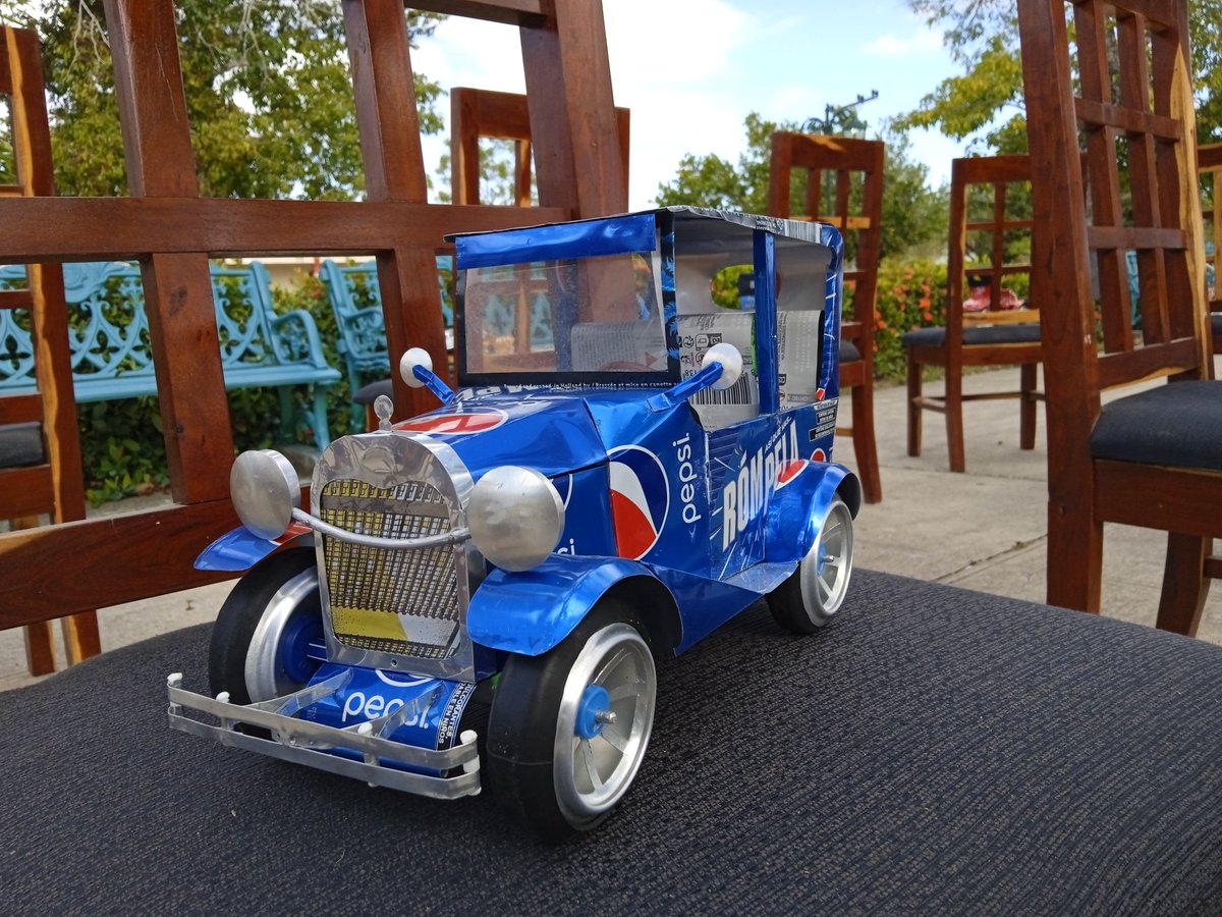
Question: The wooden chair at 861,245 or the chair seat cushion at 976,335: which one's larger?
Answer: the wooden chair

